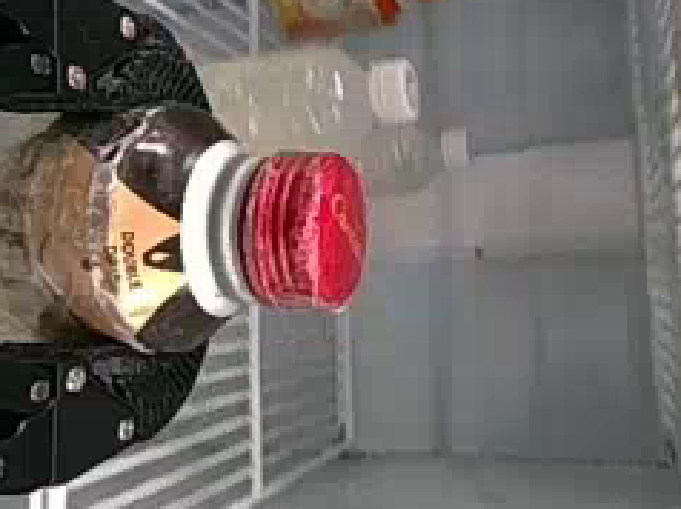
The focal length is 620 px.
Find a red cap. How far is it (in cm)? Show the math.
Position in the image: (304, 230)
Edges: (304, 152), (304, 304)
Span in the image = 304 − 152 = 152 px
Real span ≈ 3.6 cm
Depth = focal length × real span / span in the image = 620 × 3.6 / 152 = 14.7 cm
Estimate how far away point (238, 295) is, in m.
0.15
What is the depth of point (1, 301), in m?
0.15
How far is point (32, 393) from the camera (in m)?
0.12
